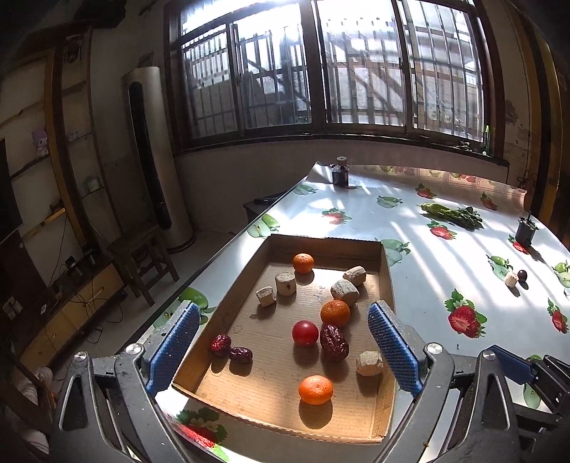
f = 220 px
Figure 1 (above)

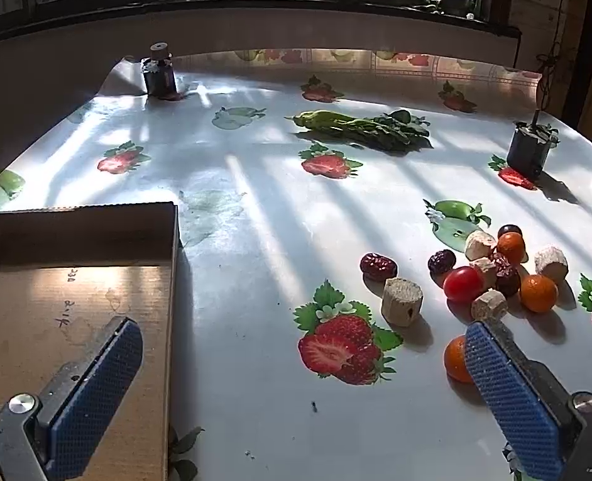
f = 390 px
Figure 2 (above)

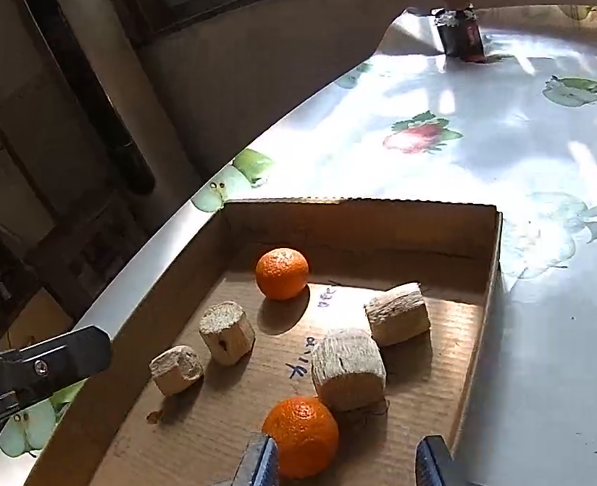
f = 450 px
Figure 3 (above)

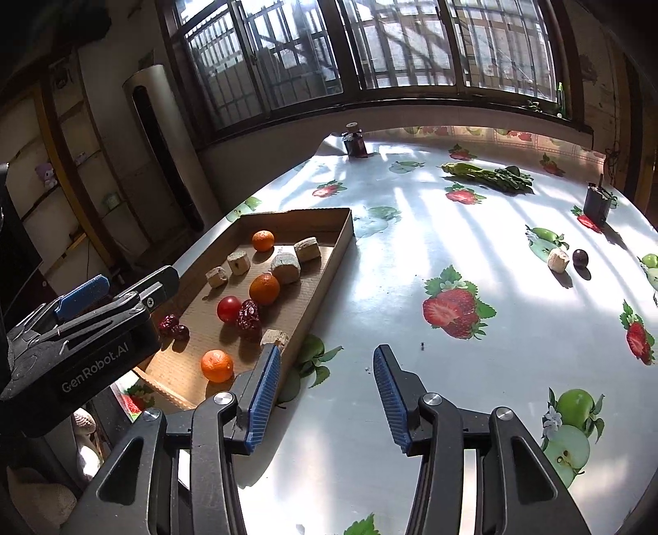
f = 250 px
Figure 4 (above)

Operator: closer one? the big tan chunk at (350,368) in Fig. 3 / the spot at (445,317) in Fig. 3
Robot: Comparing the big tan chunk at (350,368) in Fig. 3 and the spot at (445,317) in Fig. 3, the smaller distance from the camera belongs to the big tan chunk at (350,368) in Fig. 3.
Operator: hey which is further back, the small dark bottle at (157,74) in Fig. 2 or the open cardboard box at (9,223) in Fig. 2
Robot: Comparing how far the small dark bottle at (157,74) in Fig. 2 and the open cardboard box at (9,223) in Fig. 2 are from the camera, the farther is the small dark bottle.
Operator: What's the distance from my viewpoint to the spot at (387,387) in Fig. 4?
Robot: From the lens, the spot at (387,387) in Fig. 4 is about 9.0 cm away.
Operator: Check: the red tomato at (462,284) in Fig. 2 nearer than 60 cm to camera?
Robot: yes
